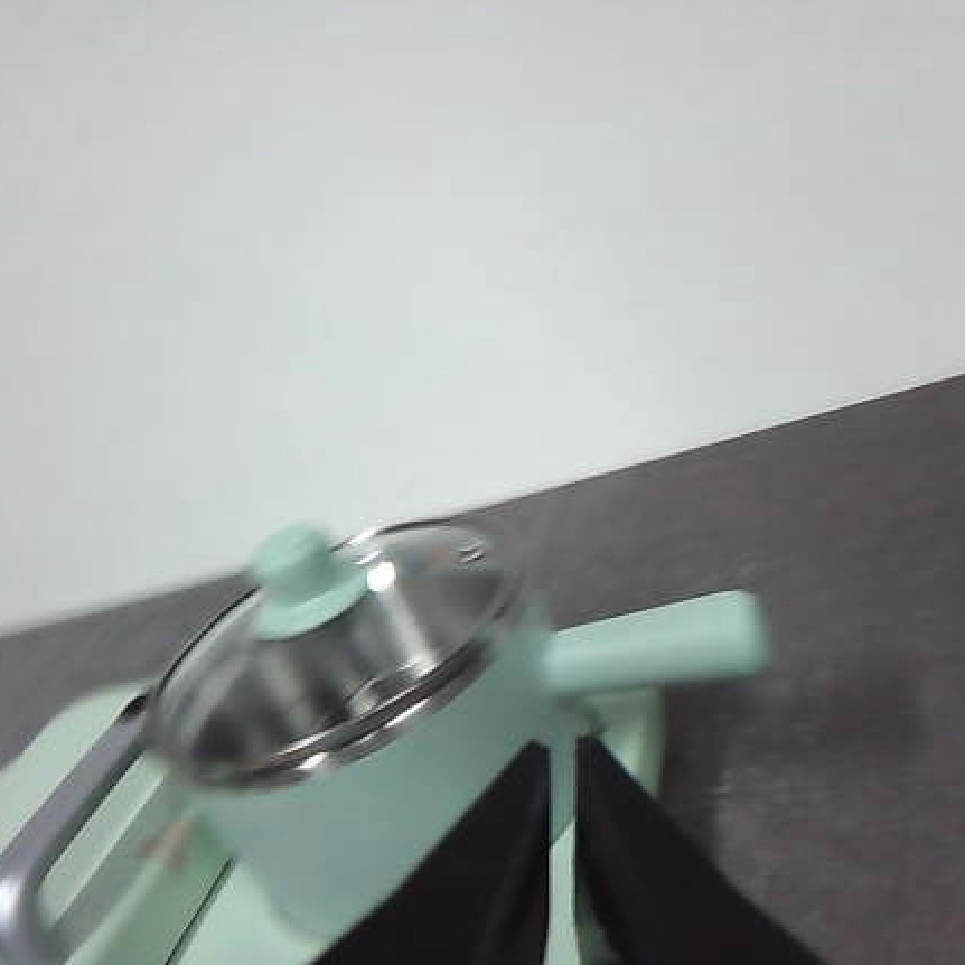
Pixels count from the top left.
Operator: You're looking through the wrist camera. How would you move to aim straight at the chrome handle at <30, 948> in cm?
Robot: 18.9 cm left, then 19.9 cm down.
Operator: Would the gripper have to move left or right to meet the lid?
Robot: Left.
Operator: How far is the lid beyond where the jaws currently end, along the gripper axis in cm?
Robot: 27.2 cm.
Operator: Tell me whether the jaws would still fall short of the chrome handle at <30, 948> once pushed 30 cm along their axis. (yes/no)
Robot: No.
